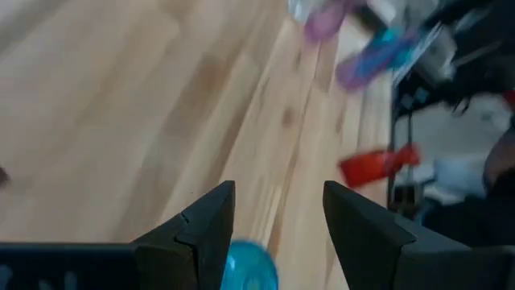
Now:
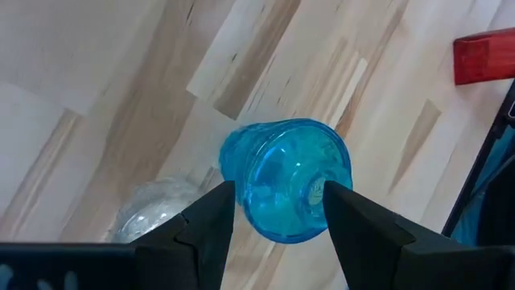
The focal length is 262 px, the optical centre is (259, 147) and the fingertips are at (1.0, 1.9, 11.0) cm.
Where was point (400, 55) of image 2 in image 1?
[303, 178]
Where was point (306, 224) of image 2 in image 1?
out of view
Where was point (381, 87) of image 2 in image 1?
[295, 202]
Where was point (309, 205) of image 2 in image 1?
out of view
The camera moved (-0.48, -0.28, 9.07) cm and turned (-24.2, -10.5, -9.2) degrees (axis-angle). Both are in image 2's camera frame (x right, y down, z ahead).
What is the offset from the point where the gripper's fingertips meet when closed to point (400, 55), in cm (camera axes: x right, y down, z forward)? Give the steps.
Match in image 1: (303, 178)
Lens distortion: small
With the camera's turn undone = (303, 178) rotated by (24.2, 10.5, 9.2) degrees = (361, 75)
Disparity in x = 361 − 400 = -39 px
Pixels from centre = 361 − 259 = 102 px
Depth = (focal length × move right − pixels from centre × move ahead) / disparity = (262 × (-0.48) − 102 × 9.07) / (-39) = (-125.76 − 925.14) / (-39) = -1050.9 / (-39) = 26.9 cm
Right of the camera ≈ 14.7 cm
Down from the camera ≈ -9.6 cm
From the fingertips = (right, down, depth) − fingertips = (14.7, -9.6, 26.9) − (1.0, 1.9, 11.0) = (13.7, -11.5, 15.9) cm
If I closed now, would that point be between the fingertips? no
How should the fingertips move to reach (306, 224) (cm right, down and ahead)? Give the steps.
Match in image 1: out of view, so can't triangulate
Depth by eye ≈ 13.1 cm
Right of the camera = (x − centre x) × depth / focal length = (306 − 259) × 13.1 / 262 = 2.3 cm
Down from the camera = (y − centre y) × depth / focal length = (224 − 147) × 13.1 / 262 = 3.8 cm
From the fingertips = (right, down, depth) − fingertips = (2.3, 3.8, 13.1) − (1.0, 1.9, 11.0) = (1.3, 1.9, 2.1) cm
If I closed now, would that point be between the fingertips? no
